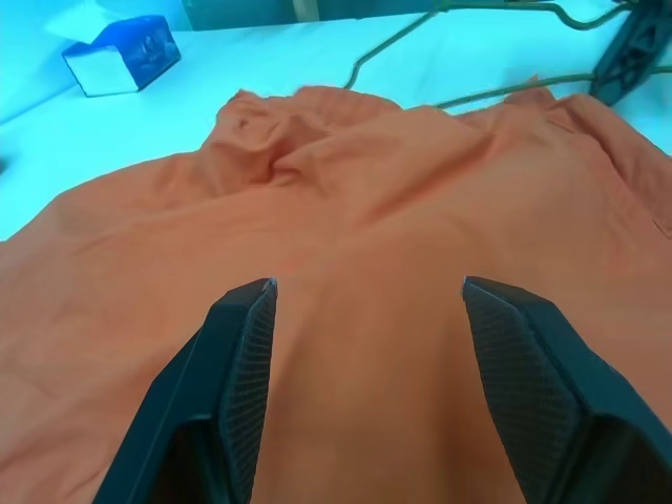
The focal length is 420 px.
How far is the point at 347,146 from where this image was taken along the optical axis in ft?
0.848

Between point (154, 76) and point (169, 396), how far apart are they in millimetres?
633

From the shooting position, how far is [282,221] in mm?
241

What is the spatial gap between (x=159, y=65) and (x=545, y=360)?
0.666m

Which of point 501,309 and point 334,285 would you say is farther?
point 334,285

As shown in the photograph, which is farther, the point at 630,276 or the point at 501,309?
the point at 630,276

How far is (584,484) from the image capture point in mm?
63

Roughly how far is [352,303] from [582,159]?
158 millimetres

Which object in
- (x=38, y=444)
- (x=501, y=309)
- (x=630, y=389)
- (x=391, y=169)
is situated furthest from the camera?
(x=391, y=169)

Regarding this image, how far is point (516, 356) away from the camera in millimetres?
76

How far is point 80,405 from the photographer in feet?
0.539

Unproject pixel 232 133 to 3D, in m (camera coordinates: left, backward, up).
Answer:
(0.071, -0.286, 0.083)

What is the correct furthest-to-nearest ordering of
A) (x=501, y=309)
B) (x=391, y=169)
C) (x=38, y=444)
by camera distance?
(x=391, y=169)
(x=38, y=444)
(x=501, y=309)

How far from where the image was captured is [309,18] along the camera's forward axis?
67.9 centimetres

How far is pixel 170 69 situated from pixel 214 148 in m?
0.417

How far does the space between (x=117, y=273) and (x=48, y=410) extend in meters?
0.081

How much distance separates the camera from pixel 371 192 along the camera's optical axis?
0.742 ft

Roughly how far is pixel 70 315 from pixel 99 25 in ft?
1.733

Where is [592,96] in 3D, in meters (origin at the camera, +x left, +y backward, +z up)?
(-0.181, -0.288, 0.111)

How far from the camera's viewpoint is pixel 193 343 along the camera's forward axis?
2.79 inches

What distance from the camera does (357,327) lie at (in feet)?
0.511

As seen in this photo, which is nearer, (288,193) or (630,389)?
(630,389)

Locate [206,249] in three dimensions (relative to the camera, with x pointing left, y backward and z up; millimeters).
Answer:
(73, -233, 2)
